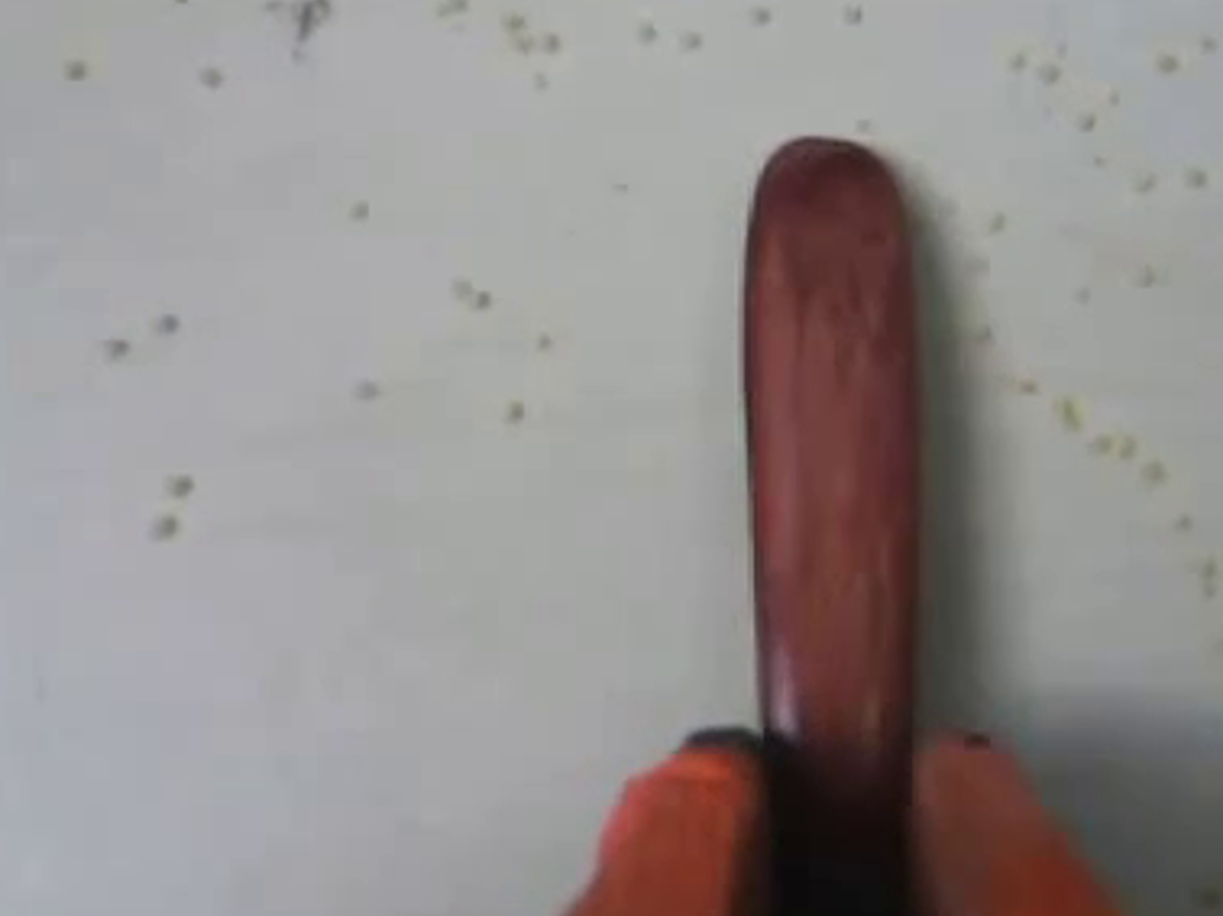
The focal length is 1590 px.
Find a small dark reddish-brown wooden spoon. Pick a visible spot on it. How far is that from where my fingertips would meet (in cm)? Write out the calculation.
Where the fingertips would meet: pixel (852, 848), depth ≈ 12.0 cm
Small dark reddish-brown wooden spoon: pixel (829, 380), depth ≈ 11.5 cm
Forward = object depth - fingertip depth = 11.5 - 12.0 = -0.5 cm
Right of the fingertips ≈ -0.2 cm
Down from the fingertips ≈ -3.5 cm
Distance = √(forward² + right² + down²) = √((-0.5)² + (-0.2)² + (-3.5)²) = 3.5 cm
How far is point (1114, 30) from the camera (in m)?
0.142
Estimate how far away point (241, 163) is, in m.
0.136
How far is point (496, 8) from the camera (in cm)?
13.9
